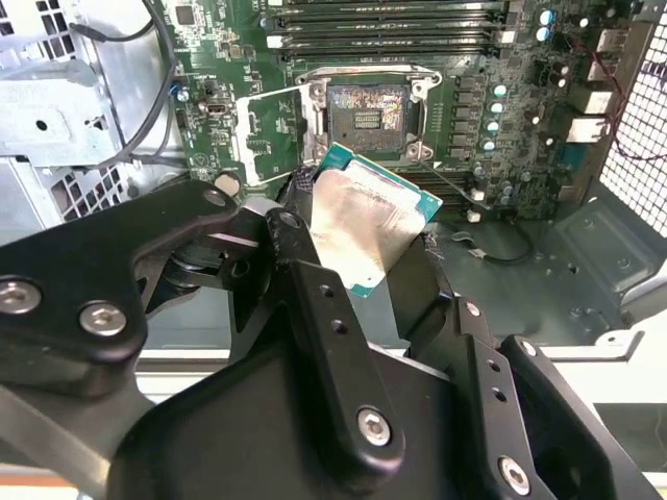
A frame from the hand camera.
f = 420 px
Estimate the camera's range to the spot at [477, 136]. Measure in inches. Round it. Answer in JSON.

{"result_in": 12}

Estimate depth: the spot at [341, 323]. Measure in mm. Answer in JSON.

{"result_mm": 80}

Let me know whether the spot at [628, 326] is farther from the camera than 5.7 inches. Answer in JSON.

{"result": true}

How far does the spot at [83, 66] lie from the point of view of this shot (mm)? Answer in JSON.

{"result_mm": 238}

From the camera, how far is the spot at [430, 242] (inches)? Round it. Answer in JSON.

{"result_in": 6}

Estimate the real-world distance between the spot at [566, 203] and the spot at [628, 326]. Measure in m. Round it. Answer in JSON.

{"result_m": 0.13}

